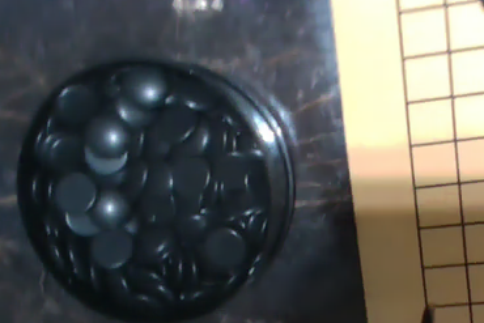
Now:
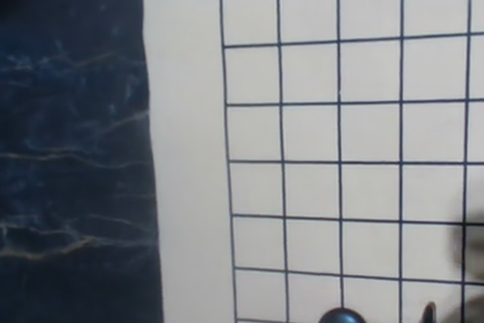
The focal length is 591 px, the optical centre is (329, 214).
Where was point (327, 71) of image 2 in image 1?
out of view
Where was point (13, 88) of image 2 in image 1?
out of view
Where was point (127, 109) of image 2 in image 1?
out of view
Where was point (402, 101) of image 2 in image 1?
out of view
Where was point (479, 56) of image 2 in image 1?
out of view
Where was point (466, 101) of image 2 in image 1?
out of view
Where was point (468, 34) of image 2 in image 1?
out of view
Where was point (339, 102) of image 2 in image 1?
out of view
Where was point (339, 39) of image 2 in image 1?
out of view
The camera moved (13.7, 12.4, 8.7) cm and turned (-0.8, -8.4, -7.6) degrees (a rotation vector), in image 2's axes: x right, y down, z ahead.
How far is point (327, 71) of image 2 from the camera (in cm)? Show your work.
In image 1: out of view, so can't triangulate
Depth by eye ≈ 22.6 cm
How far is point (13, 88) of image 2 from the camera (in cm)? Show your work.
In image 1: out of view, so can't triangulate
Depth by eye ≈ 26.6 cm
